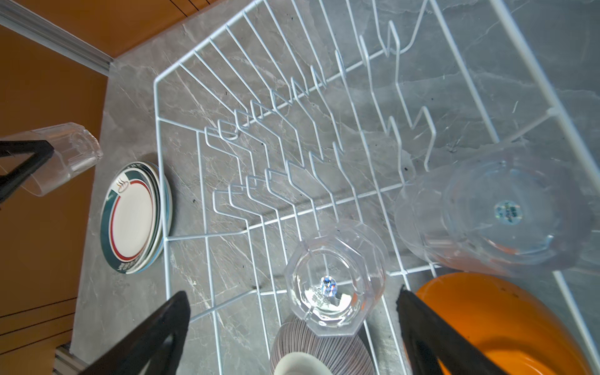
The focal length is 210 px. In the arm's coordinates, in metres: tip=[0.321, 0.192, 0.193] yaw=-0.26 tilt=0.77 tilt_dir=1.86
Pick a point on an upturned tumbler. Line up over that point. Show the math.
Upturned tumbler: pixel (334, 279)
Spot straight below the gripper: (330, 272)
Error right in the picture ≈ 0.002 m
Error up in the picture ≈ -0.005 m
Picture right, in the arm's axes = (cos(yaw), sin(yaw)) = (cos(-0.26), sin(-0.26)) = (0.966, -0.257)
Picture up, in the arm's axes = (-sin(yaw), cos(yaw)) = (0.257, 0.966)
Move = error right * picture right + error up * picture up = 0.002 * (0.966, -0.257) + (-0.005) * (0.257, 0.966) = (0.001, -0.005) m
Goal = tip + move = (0.321, 0.192) + (0.001, -0.005) = (0.322, 0.187) m
Length of the move = sqrt(0.001^2 + (-0.005)^2) = 0.005 m
Lined up to begin with (within 0.02 m)? 0.005 < 0.02, so yes
